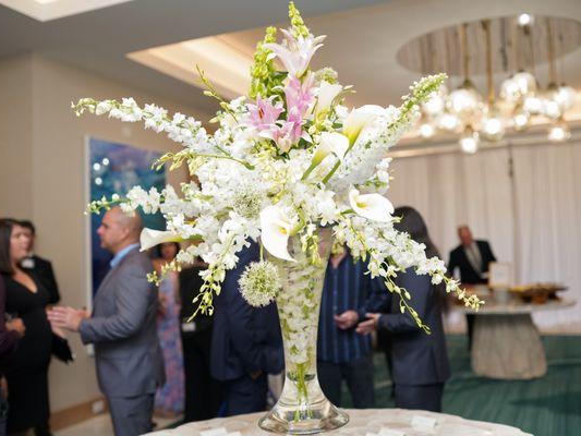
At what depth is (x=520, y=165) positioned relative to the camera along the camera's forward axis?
10.1 meters

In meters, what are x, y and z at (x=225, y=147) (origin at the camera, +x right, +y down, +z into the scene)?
(-0.15, -0.17, 1.42)

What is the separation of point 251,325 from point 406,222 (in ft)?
2.97

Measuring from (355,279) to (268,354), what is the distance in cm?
65

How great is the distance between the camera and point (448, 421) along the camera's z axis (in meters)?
1.70

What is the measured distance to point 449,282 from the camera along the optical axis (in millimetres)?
1310

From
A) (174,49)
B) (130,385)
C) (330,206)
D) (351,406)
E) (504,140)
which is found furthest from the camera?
(504,140)

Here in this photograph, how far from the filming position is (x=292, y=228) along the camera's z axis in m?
1.24

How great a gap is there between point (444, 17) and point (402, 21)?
36cm

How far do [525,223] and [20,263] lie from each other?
26.7ft

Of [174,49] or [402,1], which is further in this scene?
[174,49]

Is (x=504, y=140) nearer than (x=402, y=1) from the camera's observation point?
No

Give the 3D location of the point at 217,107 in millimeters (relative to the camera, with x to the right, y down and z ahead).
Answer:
(-871, -1320, 7198)

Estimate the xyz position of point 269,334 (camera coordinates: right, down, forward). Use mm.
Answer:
(-105, 591, 3070)

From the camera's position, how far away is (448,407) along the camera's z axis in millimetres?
4914

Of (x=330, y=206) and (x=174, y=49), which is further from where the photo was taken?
(x=174, y=49)

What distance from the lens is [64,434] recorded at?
468cm

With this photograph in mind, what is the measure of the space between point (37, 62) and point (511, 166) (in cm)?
777

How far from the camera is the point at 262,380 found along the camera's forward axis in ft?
10.5

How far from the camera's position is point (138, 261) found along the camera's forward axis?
297cm

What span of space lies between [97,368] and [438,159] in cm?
851

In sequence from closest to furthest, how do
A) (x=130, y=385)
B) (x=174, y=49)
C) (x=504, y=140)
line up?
(x=130, y=385) < (x=174, y=49) < (x=504, y=140)

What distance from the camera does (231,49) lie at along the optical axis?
248 inches
